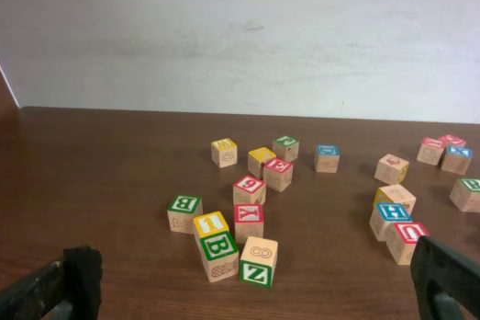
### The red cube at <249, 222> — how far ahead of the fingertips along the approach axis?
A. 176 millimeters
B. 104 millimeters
A. 176 millimeters

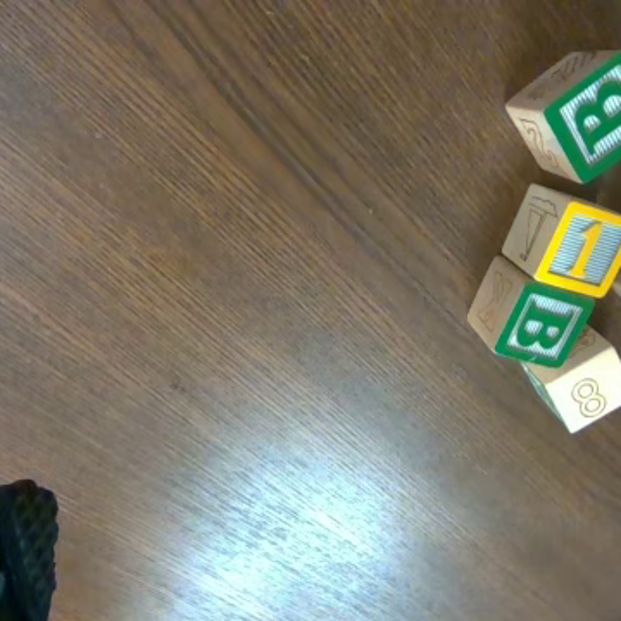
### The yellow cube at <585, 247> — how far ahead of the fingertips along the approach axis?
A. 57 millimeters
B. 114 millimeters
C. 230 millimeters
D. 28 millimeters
B. 114 millimeters

